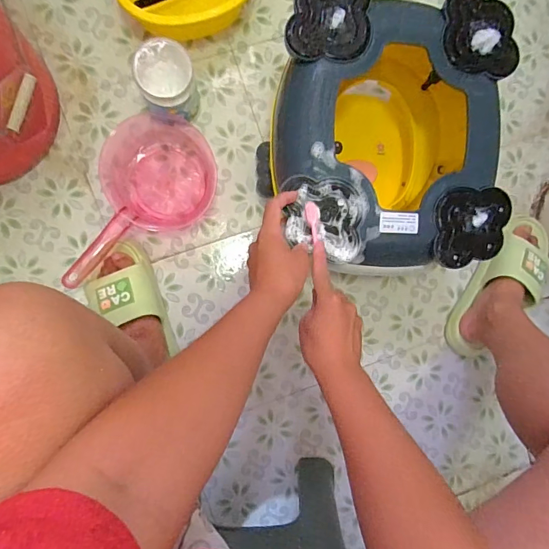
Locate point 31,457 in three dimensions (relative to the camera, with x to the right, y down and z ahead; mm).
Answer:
(-136, 103, 227)

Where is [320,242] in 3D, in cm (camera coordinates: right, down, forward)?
(5.5, -3.8, 48.4)

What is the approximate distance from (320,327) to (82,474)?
10.20 inches

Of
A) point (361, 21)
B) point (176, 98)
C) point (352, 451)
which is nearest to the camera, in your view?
point (352, 451)

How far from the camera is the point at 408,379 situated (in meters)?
0.75

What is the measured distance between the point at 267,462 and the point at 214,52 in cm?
72.7

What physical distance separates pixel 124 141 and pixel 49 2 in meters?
0.25

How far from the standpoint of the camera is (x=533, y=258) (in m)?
0.70

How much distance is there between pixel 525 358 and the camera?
19.04 inches

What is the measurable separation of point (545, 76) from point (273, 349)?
0.74m

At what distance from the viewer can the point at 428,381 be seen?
755mm

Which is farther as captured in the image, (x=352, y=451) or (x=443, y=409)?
(x=443, y=409)

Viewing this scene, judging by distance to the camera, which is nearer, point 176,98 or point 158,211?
point 176,98

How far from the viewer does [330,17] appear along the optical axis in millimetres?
500

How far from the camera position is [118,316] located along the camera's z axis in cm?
62.3

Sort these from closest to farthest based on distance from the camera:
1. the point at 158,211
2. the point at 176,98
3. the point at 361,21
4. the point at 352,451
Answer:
1. the point at 352,451
2. the point at 361,21
3. the point at 176,98
4. the point at 158,211

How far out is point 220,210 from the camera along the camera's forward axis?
2.338 feet

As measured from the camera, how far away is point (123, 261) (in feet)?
2.19

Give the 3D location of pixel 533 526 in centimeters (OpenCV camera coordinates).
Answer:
(21.3, 20.7, 32.1)

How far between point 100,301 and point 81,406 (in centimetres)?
40.3

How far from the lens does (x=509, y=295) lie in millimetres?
663

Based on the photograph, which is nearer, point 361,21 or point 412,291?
point 361,21

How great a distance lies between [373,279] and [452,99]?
31.7 cm
